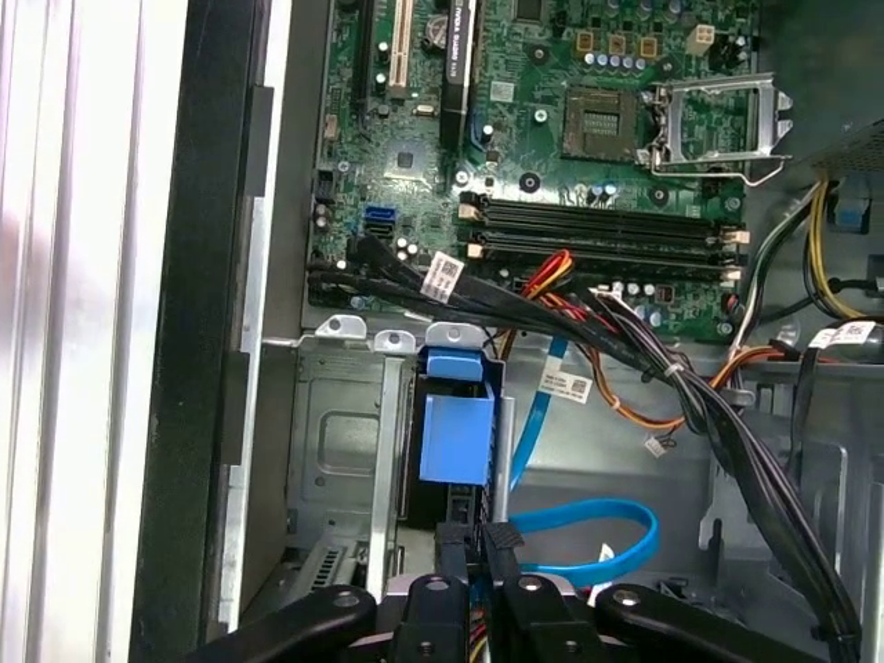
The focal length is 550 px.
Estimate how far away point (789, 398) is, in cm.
25.9
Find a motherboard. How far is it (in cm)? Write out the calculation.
Position in the image: (492, 130)
Endpoints: (320, 149), (741, 171)
Apparent span = sqrt((741 - 320)**2 + (171 - 149)**2) = 422 px
True span ~ 23.5 cm
Depth = focal length * true span / apparent span = 550 * 23.5 / 422 = 30.6 cm
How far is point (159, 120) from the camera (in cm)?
32.2
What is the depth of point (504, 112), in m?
0.310
